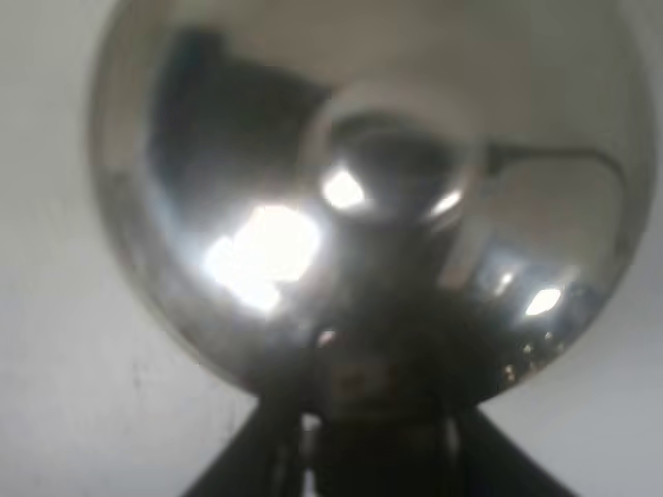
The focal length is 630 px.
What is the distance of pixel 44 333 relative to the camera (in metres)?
0.174

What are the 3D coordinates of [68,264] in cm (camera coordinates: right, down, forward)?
(-7.2, 0.4, 17.2)

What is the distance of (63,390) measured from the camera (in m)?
0.175

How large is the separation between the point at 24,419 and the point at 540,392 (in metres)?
0.149

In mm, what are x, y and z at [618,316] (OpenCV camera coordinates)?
(85, 20, 189)

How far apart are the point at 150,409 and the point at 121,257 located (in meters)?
0.043

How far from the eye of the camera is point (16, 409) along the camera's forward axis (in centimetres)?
17.6

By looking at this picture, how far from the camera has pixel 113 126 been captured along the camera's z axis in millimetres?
169

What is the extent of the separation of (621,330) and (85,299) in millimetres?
154

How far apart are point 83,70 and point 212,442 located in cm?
10.7

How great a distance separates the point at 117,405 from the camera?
0.578ft

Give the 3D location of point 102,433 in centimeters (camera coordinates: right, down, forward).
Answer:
(-6.4, 5.1, 17.7)

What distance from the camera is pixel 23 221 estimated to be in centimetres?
17.0

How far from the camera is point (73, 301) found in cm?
17.3

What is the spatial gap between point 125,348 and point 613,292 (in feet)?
0.463

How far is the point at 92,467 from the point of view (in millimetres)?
178

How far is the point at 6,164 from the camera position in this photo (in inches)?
6.63

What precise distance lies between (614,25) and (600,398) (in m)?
0.108
